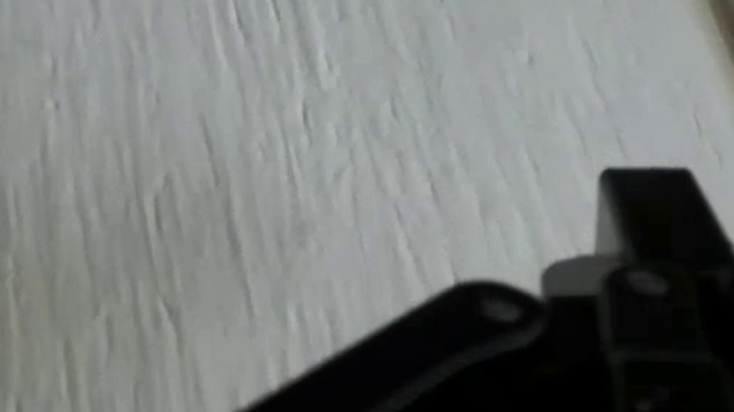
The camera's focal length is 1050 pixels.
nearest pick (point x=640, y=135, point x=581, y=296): point x=581, y=296
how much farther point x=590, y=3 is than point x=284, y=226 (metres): 0.046
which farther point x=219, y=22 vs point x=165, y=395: point x=219, y=22
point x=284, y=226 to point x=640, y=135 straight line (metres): 0.091
